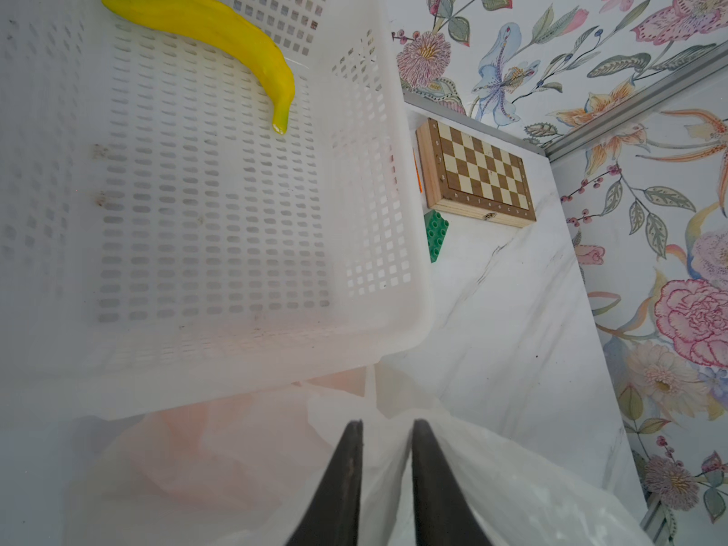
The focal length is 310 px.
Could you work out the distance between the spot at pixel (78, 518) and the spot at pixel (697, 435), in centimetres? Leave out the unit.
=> 89.0
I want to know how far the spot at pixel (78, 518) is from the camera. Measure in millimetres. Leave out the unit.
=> 201
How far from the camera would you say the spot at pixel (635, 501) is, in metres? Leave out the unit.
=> 0.535
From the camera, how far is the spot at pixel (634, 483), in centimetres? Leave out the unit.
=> 54.7
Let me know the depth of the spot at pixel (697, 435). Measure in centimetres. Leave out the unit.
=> 54.0
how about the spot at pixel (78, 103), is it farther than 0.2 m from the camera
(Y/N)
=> Y
